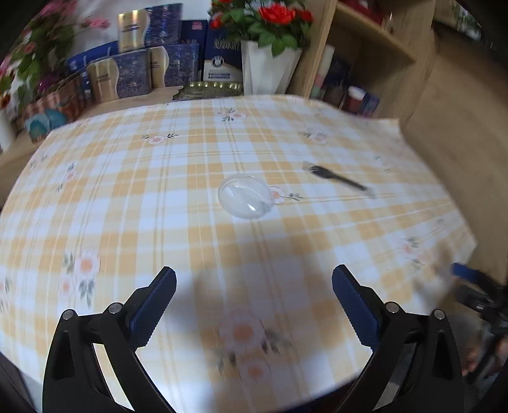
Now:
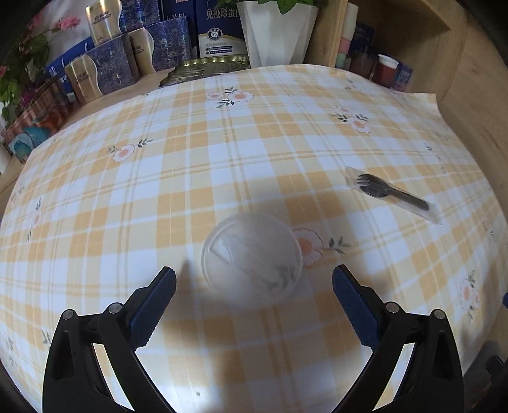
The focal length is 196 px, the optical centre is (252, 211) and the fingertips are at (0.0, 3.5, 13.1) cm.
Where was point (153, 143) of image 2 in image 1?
[179, 137]
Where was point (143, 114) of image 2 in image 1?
[167, 117]
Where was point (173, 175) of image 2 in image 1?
[196, 155]
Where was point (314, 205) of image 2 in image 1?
[281, 177]
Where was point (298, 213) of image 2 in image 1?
[271, 179]
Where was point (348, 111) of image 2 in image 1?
[312, 130]
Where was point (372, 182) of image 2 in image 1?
[320, 169]
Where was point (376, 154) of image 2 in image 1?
[327, 156]
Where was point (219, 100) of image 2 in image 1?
[223, 116]
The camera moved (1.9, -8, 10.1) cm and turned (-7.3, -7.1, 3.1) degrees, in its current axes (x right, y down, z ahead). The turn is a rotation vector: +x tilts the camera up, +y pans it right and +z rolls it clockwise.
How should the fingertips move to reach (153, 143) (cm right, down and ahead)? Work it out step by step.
Match in image 1: (179, 137)
Lens distortion: significant, but it mostly cancels in the depth
Without the rotation = (179, 137) rotated by (7.3, 7.1, -3.1) degrees = (198, 114)
Parallax in x = 198 − 153 = 45 px
Pixels from centre = 198 − 252 = -54 px
Depth = (focal length × move right − pixels from centre × move ahead) / parallax = (196 × 1.9 − (-54) × 10.1) / 45 = (372.4 − (-545.4)) / 45 = 917.8 / 45 = 20.4 cm
Right of the camera ≈ -12.0 cm
Down from the camera ≈ -8.1 cm
Offset = (right, down, depth) − fingertips = (-12.0, -8.1, 20.4) − (0.0, 3.5, 13.1) = (-12.0, -11.6, 7.3) cm
Would the fingertips close on that exact spot? no
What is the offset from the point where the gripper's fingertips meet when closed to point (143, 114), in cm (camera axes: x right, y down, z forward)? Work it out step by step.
Match in image 1: (167, 117)
Lens distortion: too large to triangulate
Estimated depth ≈ 23.2 cm
Right of the camera ≈ -16.3 cm
Down from the camera ≈ -14.4 cm
Offset = (right, down, depth) − fingertips = (-16.3, -14.4, 23.2) − (0.0, 3.5, 13.1) = (-16.3, -17.9, 10.1) cm
Would the fingertips close on that exact spot? no
